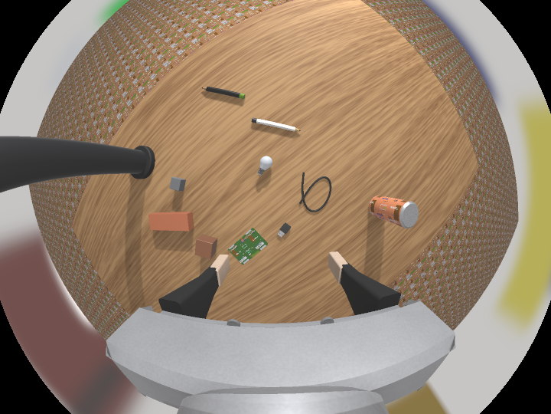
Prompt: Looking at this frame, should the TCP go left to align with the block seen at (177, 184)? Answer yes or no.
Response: yes

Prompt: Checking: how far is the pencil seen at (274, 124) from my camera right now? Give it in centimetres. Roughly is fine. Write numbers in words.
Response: thirty-seven centimetres

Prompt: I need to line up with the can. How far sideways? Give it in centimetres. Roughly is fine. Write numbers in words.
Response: right twenty-three centimetres

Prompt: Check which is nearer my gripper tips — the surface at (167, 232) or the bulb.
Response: the bulb

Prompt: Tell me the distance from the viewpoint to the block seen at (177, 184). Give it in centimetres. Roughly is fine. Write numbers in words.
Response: thirty-seven centimetres

